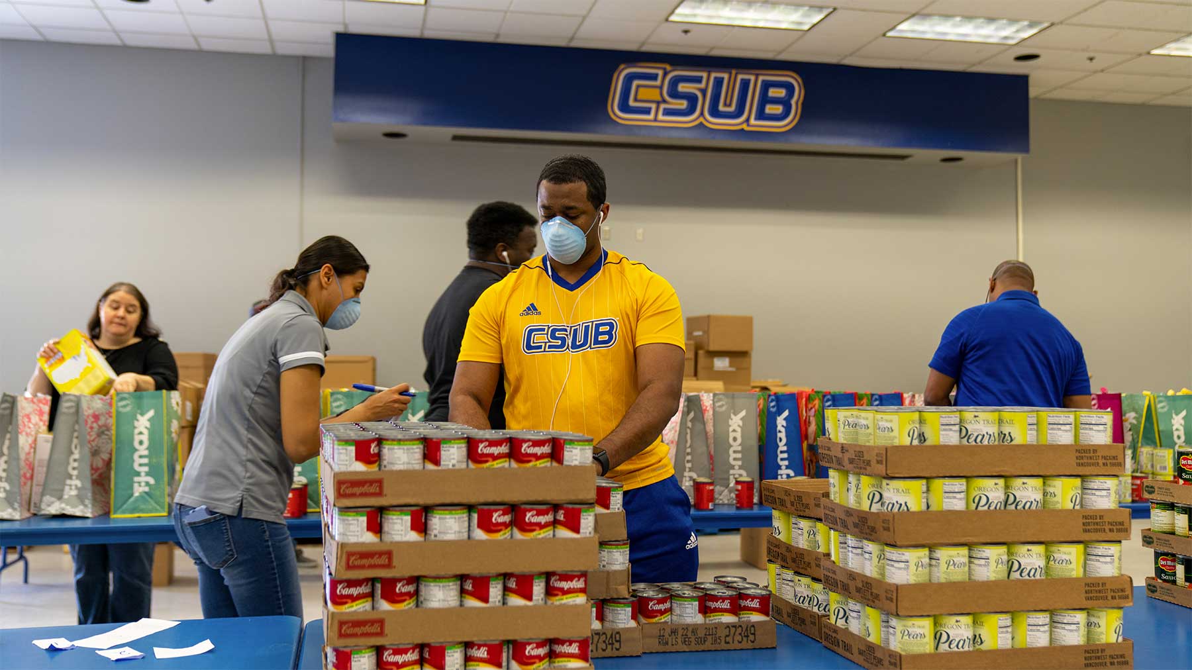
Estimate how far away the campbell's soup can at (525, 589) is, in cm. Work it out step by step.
Edges: (504, 589), (545, 589)
Physical size ~ 7.0 cm
Apparent size = 545 - 504 = 41 px
Focal length ~ 960 px
Depth = focal length * physical size / apparent size = 960 * 7.0 / 41 = 163.9 cm
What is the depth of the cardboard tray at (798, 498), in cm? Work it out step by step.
Edges: (761, 493), (827, 496)
Physical size ~ 15.3 cm
Apparent size = sqrt((827 - 761)**2 + (496 - 493)**2) = 66 px
Depth = focal length * physical size / apparent size = 960 * 15.3 / 66 = 222.5 cm
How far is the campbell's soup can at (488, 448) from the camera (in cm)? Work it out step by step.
Edges: (467, 448), (510, 448)
Physical size ~ 6.9 cm
Apparent size = 510 - 467 = 43 px
Depth = focal length * physical size / apparent size = 960 * 6.9 / 43 = 154.0 cm
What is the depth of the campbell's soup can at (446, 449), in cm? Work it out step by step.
Edges: (424, 449), (468, 449)
Physical size ~ 7.1 cm
Apparent size = 468 - 424 = 44 px
Depth = focal length * physical size / apparent size = 960 * 7.1 / 44 = 154.9 cm
